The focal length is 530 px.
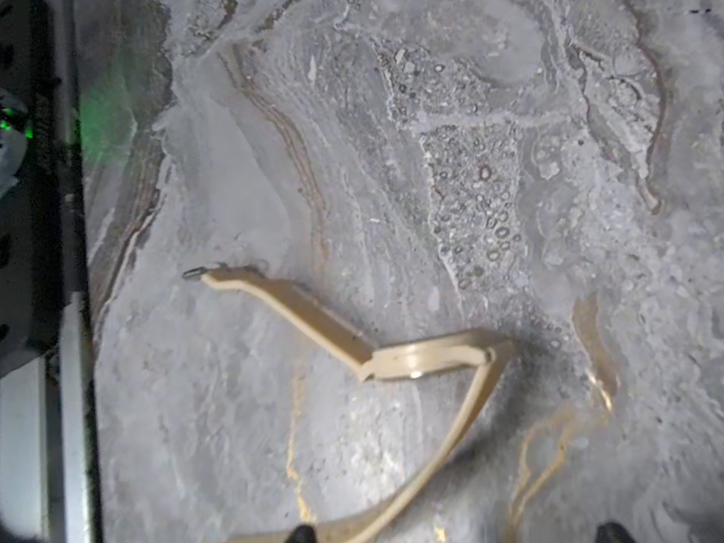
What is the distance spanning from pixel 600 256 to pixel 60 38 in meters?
0.291

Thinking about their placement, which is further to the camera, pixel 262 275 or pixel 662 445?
pixel 262 275

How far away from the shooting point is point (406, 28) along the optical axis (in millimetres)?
201

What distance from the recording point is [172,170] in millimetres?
234

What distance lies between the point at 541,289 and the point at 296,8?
6.31 inches

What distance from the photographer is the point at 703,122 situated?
5.45 inches

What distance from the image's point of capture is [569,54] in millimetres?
166

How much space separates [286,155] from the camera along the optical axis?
209 millimetres

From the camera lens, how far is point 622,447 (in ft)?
0.412

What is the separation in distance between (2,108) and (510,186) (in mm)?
225

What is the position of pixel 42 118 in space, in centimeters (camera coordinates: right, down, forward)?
(-14.3, -6.6, 27.2)

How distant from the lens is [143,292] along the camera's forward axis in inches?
8.61

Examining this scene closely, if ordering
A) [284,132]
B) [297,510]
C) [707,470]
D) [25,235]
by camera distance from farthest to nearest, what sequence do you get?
[25,235]
[284,132]
[297,510]
[707,470]

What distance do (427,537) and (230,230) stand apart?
0.406ft

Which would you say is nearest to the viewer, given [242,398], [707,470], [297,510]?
[707,470]

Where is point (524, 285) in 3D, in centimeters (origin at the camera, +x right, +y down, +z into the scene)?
(4.8, 0.4, 15.0)

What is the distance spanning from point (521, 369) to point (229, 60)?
0.178 m

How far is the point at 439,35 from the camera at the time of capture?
0.634 ft

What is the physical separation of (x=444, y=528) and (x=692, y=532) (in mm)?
62

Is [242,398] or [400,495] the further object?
[242,398]

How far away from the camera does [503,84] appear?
0.174 meters

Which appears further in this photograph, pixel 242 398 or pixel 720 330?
pixel 242 398

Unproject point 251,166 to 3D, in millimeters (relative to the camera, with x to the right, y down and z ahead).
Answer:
(-41, -38, 215)
